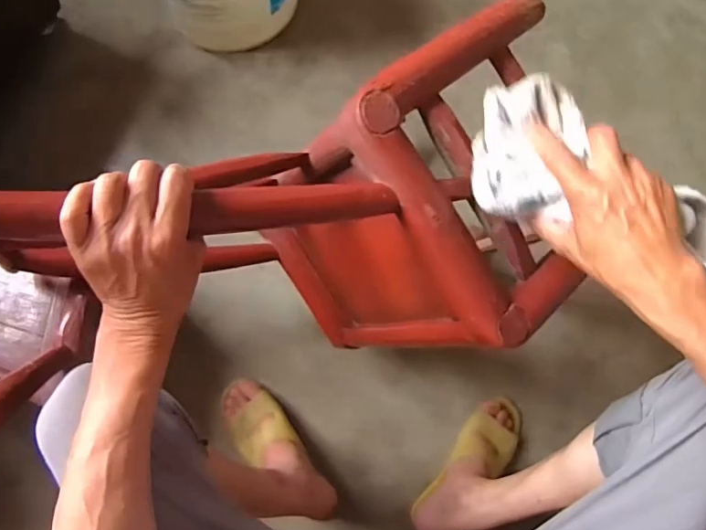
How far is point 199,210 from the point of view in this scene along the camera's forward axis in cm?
41.7

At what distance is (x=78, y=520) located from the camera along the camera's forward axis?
0.323 metres

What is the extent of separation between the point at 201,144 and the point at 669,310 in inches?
32.44

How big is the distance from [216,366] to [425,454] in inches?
14.11

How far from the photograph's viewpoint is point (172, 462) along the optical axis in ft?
1.460

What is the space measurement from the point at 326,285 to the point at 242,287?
19.7 centimetres

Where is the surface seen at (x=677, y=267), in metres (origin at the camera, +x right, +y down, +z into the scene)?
(0.225, 0.004, 0.346)

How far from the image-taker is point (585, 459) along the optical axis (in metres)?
0.605

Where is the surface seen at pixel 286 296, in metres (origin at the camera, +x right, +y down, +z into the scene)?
(-0.107, 0.051, 0.902)

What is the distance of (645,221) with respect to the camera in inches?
14.05

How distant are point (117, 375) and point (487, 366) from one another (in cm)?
62.8

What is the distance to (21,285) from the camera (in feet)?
2.263

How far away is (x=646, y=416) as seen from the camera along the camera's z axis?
0.545m

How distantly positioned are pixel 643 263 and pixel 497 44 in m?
0.295

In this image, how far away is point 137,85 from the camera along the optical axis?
3.151 feet

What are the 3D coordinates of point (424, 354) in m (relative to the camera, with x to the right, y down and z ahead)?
(0.113, 0.145, 0.897)

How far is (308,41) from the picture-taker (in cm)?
101.5
